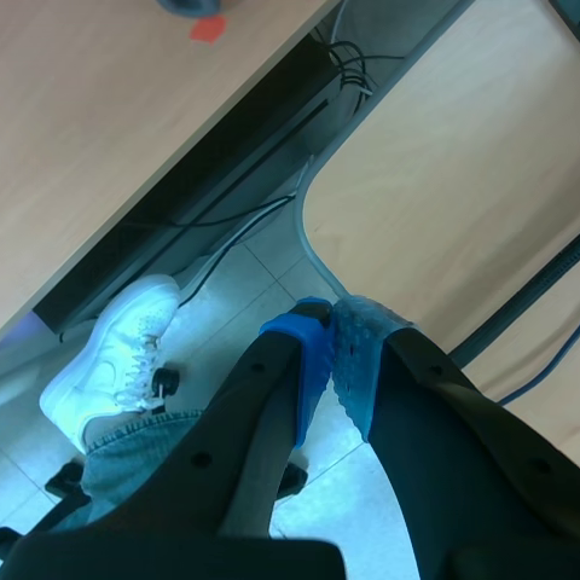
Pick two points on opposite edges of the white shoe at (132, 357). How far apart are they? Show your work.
Real size ~ 25.2 cm
Edges: (71, 440), (178, 296)
Size in the image = sqrt((178 - 71)**2 + (440 - 296)**2) = 179 px
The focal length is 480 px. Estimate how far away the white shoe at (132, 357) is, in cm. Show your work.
Distance from the camera = focal length * real size / size in the image = 480 * 25.2 / 179 = 67.6 cm
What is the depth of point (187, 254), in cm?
84.6
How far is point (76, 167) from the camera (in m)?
0.403
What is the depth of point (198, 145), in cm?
51.5
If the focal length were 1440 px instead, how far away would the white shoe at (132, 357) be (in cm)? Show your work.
Distance from the camera = focal length * real size / size in the image = 1440 * 25.2 / 179 = 202.7 cm
